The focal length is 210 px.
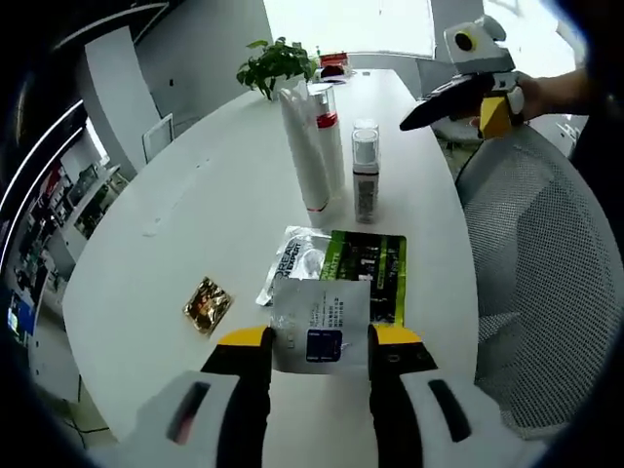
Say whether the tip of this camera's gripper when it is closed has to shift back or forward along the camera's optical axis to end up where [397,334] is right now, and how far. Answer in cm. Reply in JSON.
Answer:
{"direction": "back", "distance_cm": 3.3}

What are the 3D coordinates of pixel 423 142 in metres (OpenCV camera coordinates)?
(0.242, -0.206, 0.391)

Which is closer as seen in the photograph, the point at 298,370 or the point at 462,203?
the point at 298,370

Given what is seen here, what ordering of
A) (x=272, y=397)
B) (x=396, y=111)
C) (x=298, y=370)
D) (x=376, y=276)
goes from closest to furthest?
(x=298, y=370) < (x=272, y=397) < (x=376, y=276) < (x=396, y=111)

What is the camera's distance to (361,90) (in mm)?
761

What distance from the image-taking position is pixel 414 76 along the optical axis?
1.620 m

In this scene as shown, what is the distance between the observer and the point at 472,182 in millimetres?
266

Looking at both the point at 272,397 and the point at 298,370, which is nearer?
the point at 298,370

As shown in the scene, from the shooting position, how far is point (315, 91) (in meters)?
0.194

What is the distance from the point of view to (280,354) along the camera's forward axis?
0.110 meters

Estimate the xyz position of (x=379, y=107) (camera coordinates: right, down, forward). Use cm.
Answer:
(20.7, -41.5, 56.8)

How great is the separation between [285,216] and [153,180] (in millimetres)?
605

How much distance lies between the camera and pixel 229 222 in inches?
12.68

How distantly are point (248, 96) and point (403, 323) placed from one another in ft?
4.979

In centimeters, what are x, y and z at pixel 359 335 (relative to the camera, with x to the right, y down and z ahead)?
(2.6, 6.2, 11.2)

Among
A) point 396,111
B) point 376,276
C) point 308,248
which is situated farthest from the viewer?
point 396,111

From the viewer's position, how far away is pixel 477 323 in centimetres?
16.2

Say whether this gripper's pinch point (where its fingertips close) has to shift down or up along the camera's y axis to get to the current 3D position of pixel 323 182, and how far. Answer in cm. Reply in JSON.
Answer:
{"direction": "up", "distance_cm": 10.9}

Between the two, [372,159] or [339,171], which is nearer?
[372,159]

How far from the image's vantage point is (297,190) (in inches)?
13.42

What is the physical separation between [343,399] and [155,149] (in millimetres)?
1351

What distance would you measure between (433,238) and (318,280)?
193mm

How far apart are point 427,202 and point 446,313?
6.69 inches

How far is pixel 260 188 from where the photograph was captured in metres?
0.364

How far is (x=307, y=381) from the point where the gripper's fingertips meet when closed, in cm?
10.4

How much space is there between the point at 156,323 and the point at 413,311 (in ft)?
1.156

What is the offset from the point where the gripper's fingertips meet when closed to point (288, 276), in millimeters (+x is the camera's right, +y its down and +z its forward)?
(-31, 0, 113)
